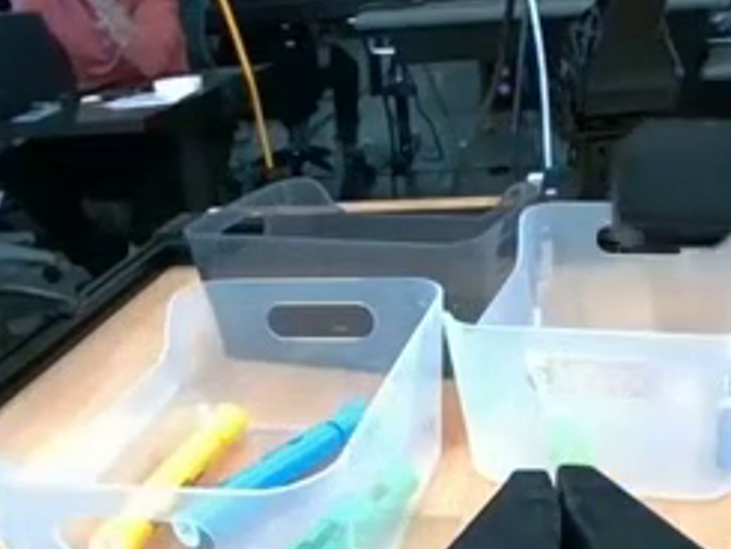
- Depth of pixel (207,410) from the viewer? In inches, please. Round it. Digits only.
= 21
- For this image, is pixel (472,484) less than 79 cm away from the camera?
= Yes.
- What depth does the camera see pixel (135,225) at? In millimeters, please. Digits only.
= 2286
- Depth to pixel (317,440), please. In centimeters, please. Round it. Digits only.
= 45
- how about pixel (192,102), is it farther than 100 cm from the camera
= Yes.
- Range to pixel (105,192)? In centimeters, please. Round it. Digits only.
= 227
